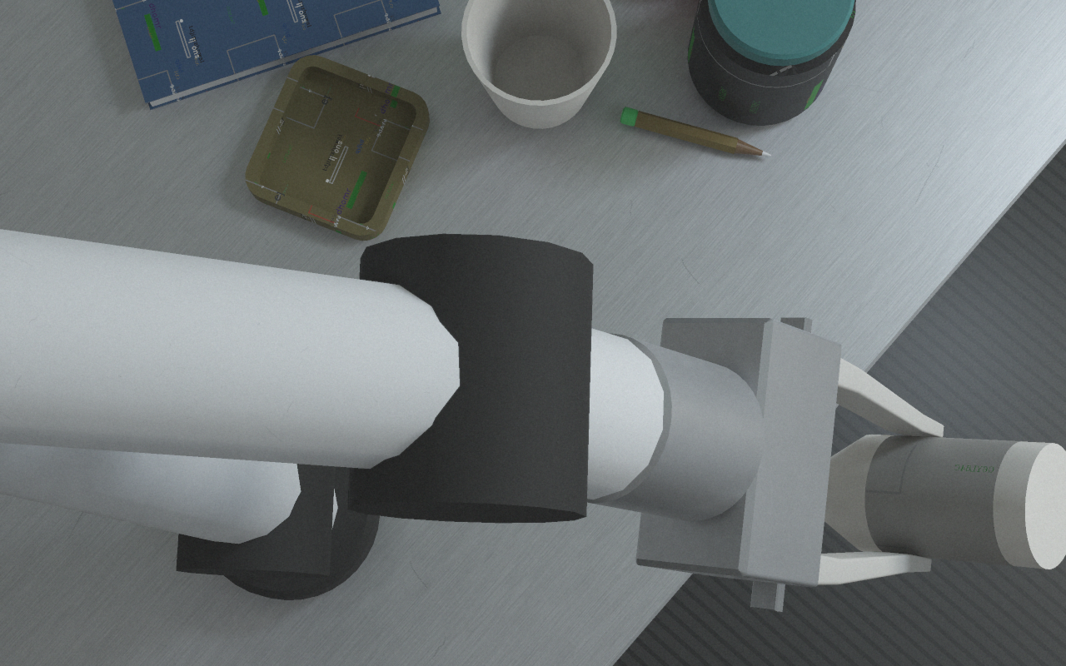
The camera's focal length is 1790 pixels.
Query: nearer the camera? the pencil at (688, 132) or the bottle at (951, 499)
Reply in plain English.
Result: Pretty sure it's the bottle.
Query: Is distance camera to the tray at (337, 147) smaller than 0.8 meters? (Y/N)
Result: N
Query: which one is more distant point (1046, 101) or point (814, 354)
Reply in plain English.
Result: That's point (1046, 101).
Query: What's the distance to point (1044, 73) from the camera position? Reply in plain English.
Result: Looks like 1.106 meters.
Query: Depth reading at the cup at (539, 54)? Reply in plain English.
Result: It's roughly 1.106 meters from the lens.
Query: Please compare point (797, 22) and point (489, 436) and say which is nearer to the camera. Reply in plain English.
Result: Point (489, 436) is nearer.
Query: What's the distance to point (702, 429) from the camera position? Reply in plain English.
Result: Its depth is about 0.652 meters.
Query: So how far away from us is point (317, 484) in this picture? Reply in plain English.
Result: It's about 0.910 meters away.
